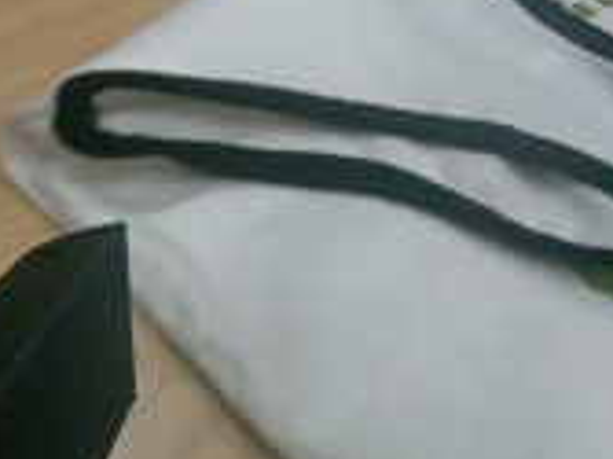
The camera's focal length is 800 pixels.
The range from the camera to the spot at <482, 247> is 18 centimetres.
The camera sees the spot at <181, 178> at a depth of 19 centimetres.
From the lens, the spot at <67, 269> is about 9 centimetres away.
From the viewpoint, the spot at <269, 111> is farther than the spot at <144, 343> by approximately 3 centimetres.
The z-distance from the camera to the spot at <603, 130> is 20 centimetres.
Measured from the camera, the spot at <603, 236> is 18 centimetres away.
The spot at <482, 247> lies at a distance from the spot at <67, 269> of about 12 centimetres.
